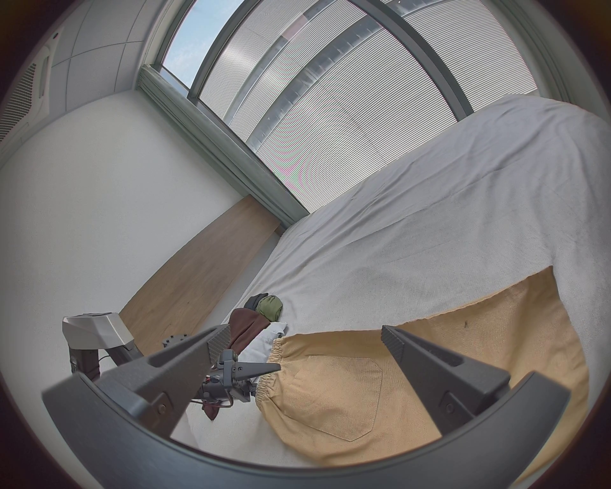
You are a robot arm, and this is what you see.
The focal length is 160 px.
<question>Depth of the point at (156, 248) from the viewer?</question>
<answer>Around 814 millimetres.</answer>
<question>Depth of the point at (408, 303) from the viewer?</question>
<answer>Around 245 millimetres.</answer>
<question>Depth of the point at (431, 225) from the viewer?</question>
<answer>Around 320 millimetres.</answer>
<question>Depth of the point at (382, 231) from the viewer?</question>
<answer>Around 451 millimetres.</answer>
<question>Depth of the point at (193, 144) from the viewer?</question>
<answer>Around 1200 millimetres.</answer>
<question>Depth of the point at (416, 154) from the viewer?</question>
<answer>Around 674 millimetres.</answer>
